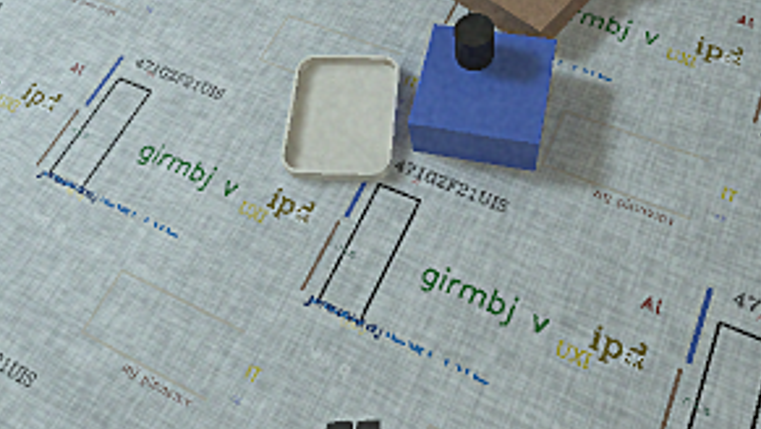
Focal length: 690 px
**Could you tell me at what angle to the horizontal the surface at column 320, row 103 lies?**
Around 0°.

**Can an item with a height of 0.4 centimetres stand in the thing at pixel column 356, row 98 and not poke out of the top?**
Yes.

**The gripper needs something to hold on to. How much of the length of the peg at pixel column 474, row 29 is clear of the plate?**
Around 2.9 centimetres.

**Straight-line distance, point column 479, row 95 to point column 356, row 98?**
Around 10.0 centimetres.

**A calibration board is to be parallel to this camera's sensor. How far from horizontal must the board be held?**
Around 23°.

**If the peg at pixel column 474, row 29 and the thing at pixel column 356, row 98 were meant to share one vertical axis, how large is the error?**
Around 9.9 centimetres.

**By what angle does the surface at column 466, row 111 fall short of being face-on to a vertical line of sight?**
Around 0°.

